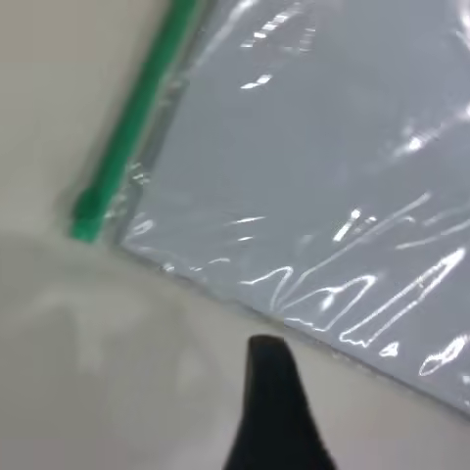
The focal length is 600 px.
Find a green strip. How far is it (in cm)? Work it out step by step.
Pixel: (94, 201)
Edge pixels: (123, 113), (147, 124)
Span in pixels = sqrt((147 - 123)^2 + (124 - 113)^2) = 26 px
Real span ≈ 1.1 cm
Depth = focal length * real span / span in pixels = 600 * 1.1 / 26 = 25.4 cm
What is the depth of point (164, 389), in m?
0.251
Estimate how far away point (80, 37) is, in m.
0.245
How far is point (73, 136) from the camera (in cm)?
24.2
